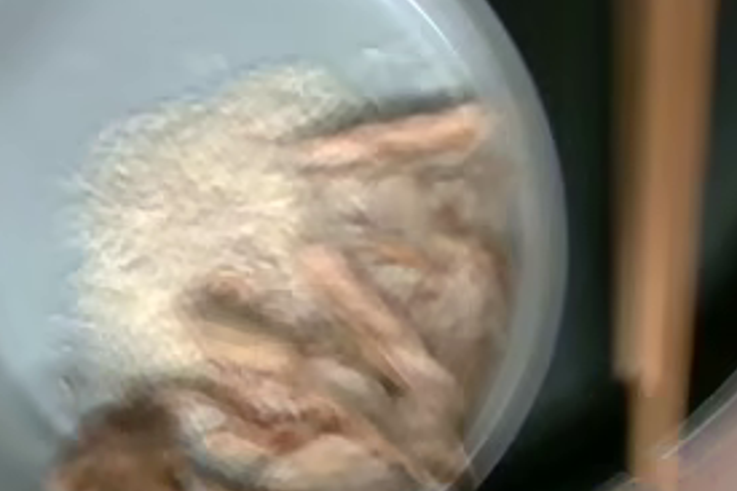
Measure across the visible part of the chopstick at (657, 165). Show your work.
Physical span ≈ 2.0 cm
Opposite edges: (620, 165), (703, 165)
Span in the image = 703 - 620 = 83 px
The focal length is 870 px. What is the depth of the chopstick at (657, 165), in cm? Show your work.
Depth = focal length * physical span / span in the image = 870 * 2.0 / 83 = 21.0 cm
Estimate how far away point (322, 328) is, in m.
0.232
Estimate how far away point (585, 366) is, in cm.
23.0
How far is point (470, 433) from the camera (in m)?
0.232
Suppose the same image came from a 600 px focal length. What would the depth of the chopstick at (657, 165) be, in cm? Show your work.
Depth = focal length * physical span / span in the image = 600 * 2.0 / 83 = 14.5 cm
